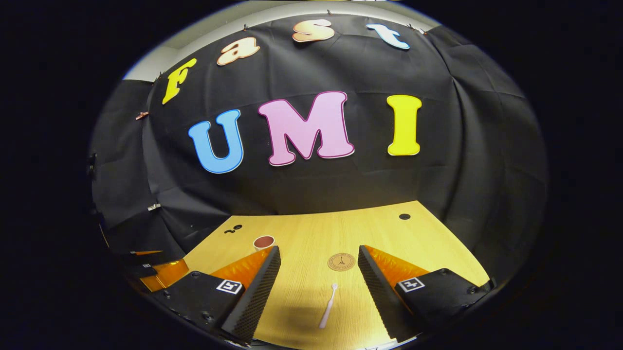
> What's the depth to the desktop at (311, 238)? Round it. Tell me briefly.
Close to 0.58 metres.
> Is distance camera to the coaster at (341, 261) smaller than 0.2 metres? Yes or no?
No.
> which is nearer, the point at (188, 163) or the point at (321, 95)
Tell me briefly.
The nearer one is the point at (321, 95).
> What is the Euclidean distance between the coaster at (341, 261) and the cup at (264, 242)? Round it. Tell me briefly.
I get 0.26 metres.
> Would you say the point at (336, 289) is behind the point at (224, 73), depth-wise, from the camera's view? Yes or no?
No.
